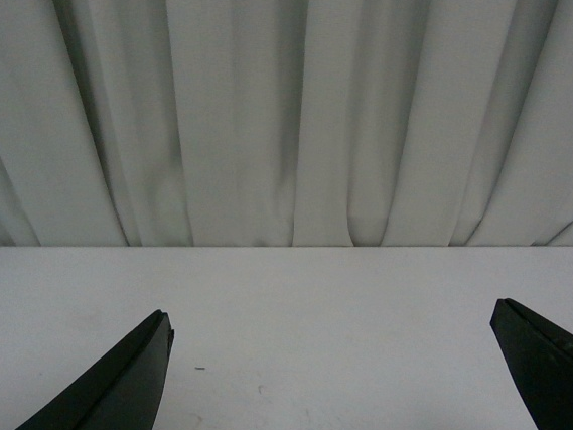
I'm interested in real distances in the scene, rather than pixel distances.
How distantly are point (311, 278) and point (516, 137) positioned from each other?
304 mm

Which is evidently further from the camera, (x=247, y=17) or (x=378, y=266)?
(x=378, y=266)

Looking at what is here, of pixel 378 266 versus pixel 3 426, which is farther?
pixel 378 266

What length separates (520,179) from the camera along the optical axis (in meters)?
0.508

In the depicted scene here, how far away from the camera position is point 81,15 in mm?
421

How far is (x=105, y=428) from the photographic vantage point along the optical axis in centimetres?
6.9

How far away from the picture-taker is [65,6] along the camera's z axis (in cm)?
42.5

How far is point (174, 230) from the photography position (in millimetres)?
576

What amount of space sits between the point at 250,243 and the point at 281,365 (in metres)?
0.217

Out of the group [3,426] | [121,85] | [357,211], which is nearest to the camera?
[3,426]

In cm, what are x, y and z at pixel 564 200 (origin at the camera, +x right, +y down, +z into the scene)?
(37.2, -1.9, 53.6)

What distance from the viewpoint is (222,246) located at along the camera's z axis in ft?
1.940

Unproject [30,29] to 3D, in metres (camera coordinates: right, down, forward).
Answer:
(-0.265, -0.192, 0.412)

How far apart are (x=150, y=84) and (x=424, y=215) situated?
38.3cm

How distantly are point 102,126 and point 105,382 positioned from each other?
479 mm

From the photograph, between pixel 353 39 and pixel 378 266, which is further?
pixel 378 266

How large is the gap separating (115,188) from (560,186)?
583 millimetres

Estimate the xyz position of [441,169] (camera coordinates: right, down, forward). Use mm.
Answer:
(191, -56, 495)

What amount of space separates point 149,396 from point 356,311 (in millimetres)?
416

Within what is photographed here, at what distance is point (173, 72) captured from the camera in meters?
0.428

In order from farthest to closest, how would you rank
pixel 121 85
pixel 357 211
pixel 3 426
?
pixel 357 211
pixel 121 85
pixel 3 426

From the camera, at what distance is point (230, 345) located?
431 mm

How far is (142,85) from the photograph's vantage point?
452 mm
